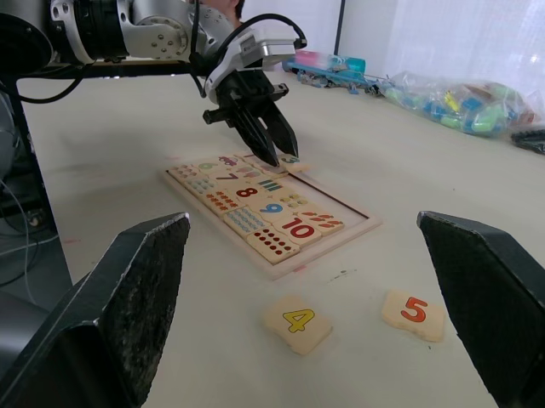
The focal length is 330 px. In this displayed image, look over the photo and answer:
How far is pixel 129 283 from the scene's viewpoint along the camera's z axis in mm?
64

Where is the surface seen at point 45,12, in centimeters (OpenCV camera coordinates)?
(-21.4, -18.0, 31.5)

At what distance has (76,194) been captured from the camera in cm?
32.2

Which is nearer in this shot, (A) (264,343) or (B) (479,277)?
(B) (479,277)

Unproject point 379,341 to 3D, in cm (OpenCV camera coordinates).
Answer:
(6.9, 8.8, 19.6)

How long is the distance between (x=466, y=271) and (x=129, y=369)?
3.10 inches

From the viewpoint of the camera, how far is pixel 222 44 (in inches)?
13.60

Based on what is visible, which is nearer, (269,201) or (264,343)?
(264,343)

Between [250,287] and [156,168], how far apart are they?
21.6cm

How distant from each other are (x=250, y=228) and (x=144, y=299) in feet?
0.719

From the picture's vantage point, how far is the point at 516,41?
76.1cm

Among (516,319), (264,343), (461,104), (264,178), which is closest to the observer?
(516,319)

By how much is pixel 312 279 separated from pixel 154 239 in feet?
0.604

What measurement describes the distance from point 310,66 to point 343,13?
1.358ft

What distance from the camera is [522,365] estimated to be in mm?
61

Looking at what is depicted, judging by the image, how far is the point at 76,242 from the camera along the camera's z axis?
0.260m

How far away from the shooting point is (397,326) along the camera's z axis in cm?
20.5

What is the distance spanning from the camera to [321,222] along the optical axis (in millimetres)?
303

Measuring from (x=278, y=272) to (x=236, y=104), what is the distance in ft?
0.630

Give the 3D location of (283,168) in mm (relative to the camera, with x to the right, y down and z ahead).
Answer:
(21, -35, 399)

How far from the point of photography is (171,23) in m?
0.333

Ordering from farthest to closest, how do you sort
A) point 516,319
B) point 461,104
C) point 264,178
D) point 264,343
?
1. point 461,104
2. point 264,178
3. point 264,343
4. point 516,319
